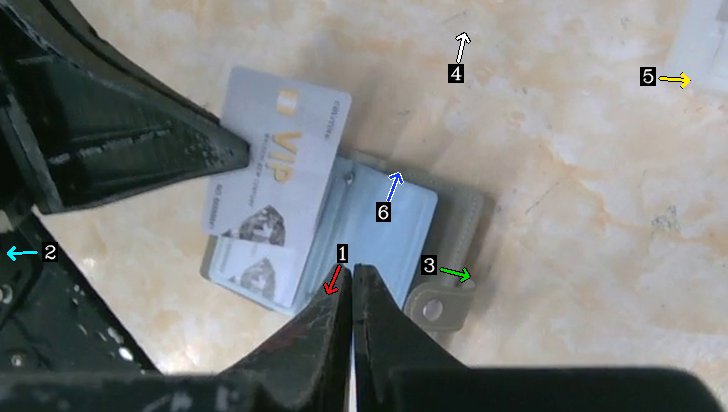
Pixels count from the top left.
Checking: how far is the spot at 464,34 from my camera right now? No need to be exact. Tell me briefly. 28 cm or so.
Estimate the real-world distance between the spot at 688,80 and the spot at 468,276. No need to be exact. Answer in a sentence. They're about 13 cm apart.
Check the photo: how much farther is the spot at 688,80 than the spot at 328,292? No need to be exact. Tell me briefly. 9 cm farther.
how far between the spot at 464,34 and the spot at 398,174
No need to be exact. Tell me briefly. Roughly 8 cm.
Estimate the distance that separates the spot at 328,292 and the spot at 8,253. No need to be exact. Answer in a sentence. I get 39 cm.
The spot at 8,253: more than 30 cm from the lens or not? yes
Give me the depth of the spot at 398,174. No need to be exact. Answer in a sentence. It's about 29 cm away.
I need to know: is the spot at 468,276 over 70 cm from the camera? no
